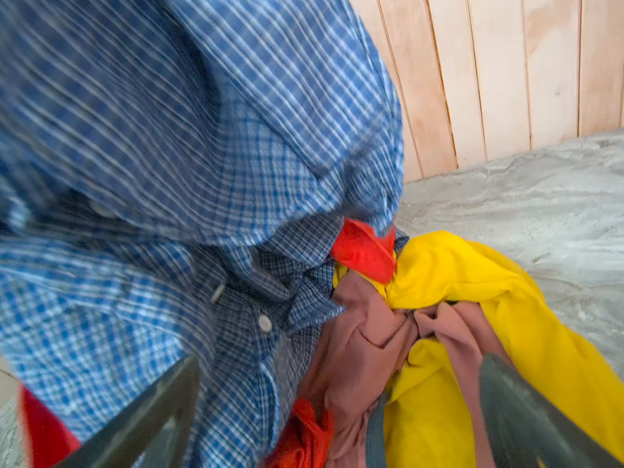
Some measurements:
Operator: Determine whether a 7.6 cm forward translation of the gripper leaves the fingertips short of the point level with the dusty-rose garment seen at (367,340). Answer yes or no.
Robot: yes
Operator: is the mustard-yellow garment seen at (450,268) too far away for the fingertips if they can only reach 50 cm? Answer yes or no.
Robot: no
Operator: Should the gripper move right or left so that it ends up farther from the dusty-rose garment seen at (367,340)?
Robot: left
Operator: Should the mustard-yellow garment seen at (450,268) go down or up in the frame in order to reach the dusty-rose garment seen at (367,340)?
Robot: down
